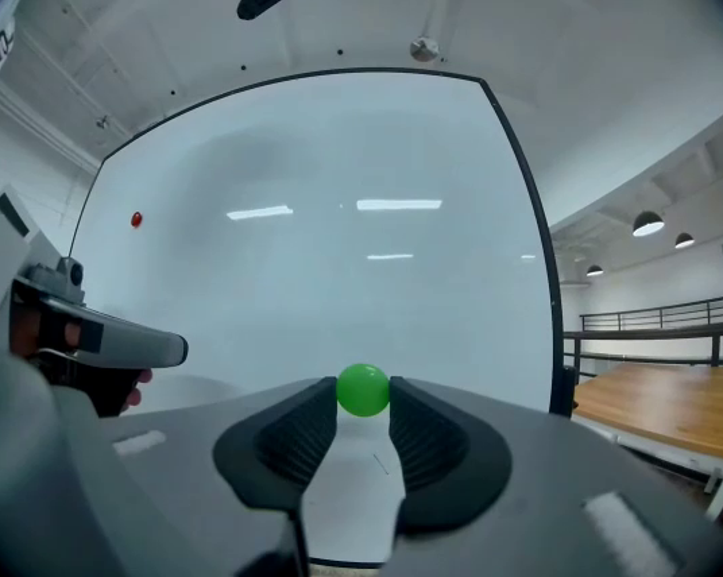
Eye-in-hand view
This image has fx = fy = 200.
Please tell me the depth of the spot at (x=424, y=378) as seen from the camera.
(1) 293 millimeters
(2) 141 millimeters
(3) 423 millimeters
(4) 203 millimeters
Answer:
4
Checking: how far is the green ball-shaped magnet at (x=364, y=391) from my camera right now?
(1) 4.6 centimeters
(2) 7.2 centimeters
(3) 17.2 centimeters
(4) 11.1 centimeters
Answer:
4
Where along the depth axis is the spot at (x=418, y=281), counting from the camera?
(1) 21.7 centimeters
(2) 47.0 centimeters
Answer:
1
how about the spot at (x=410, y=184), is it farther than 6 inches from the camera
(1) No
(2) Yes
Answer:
2
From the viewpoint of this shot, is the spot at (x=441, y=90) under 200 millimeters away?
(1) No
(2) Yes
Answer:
1
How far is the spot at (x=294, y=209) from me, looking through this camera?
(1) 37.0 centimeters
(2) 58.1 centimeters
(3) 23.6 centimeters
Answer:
3
